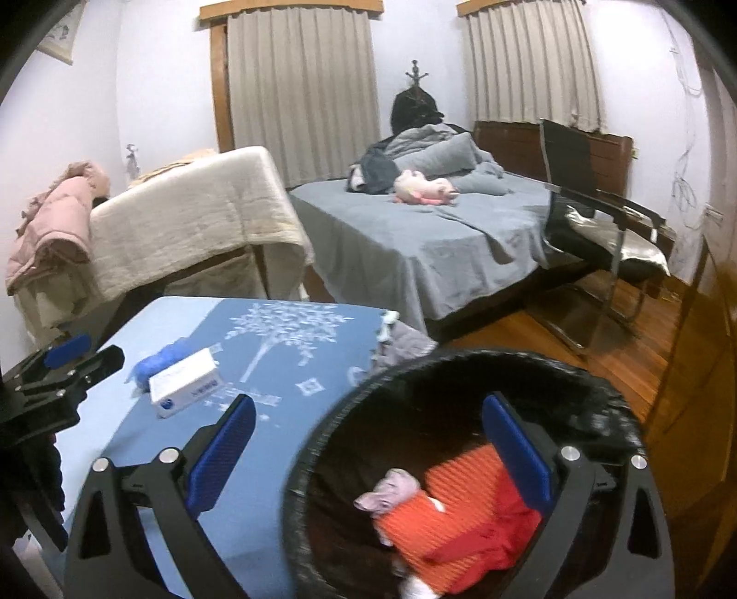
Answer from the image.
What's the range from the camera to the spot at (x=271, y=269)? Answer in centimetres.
79.3
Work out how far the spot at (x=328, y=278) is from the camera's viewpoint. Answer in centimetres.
158.1
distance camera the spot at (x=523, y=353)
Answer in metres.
0.293
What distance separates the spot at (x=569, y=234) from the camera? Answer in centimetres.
93.5
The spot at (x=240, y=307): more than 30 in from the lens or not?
No.
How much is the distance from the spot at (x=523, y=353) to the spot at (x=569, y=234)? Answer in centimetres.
99.5
